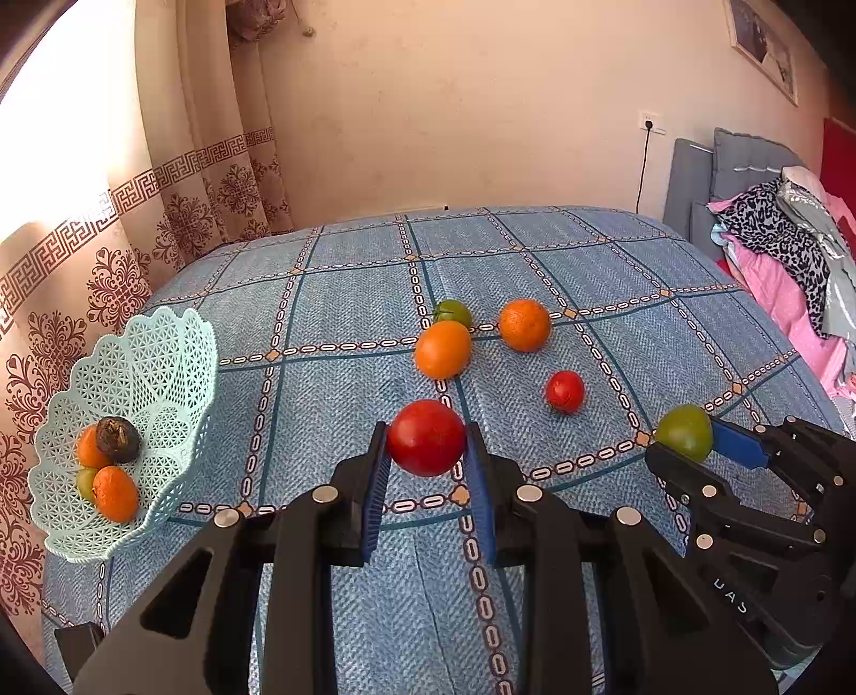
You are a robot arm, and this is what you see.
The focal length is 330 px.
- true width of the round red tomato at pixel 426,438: 0.03 meters
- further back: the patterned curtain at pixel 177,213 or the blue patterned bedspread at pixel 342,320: the patterned curtain
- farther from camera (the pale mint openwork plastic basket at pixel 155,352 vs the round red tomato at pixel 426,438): the pale mint openwork plastic basket
